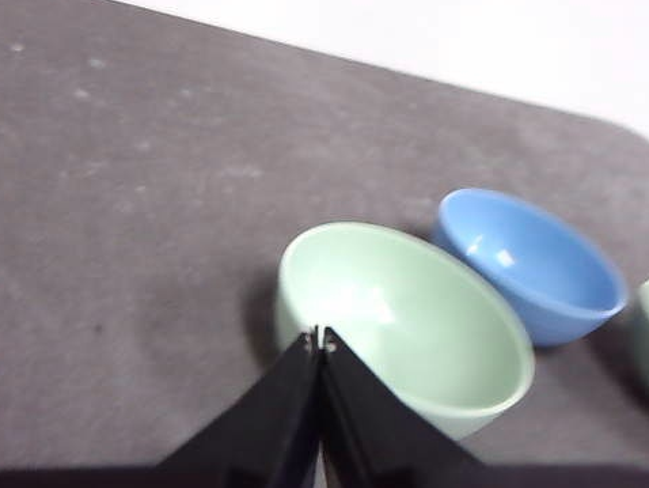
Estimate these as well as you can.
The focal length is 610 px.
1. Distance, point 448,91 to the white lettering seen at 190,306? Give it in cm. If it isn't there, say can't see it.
can't see it
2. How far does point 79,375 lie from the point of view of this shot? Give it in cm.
27.9
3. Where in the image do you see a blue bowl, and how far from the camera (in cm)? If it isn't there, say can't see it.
528,265, 49.2 centimeters
